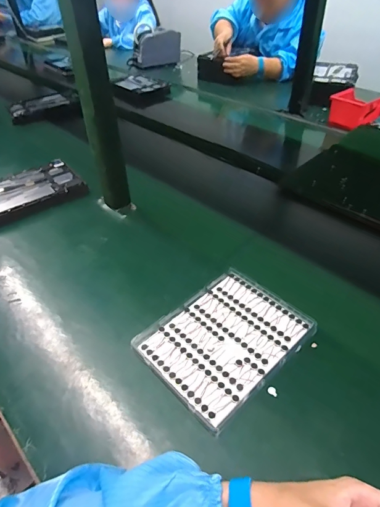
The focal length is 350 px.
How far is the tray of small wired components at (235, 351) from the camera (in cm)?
49.8
